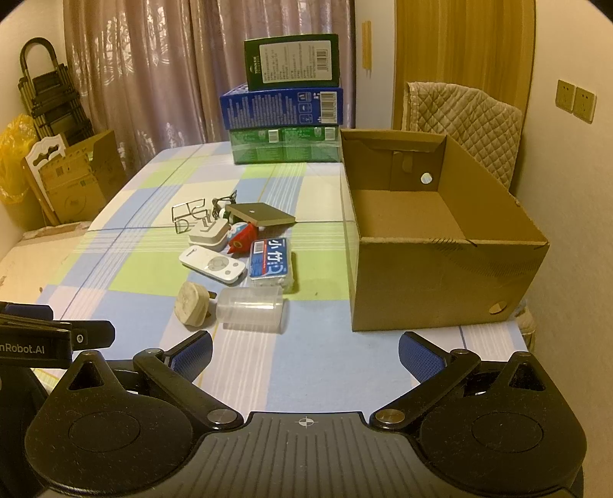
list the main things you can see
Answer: I can see a table with a checked cloth, cardboard boxes, a stack of packaged boxes, a white remote, small items, a quilted chair, curtains and black robot grippers.
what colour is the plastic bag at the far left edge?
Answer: The plastic bag is yellow.
Can you tell me whether the point at pixel (190,305) or the white remote at pixel (211,264) is closer to the camera?
Answer: The point at pixel (190,305) is the nearer one.
Is the blue-labelled box at pixel (271,261) more distant from the camera than 0.81 meters?
Answer: No.
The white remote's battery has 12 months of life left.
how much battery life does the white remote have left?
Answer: The white remote has 12 months of battery life left.
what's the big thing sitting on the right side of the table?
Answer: It's an open cardboard box.
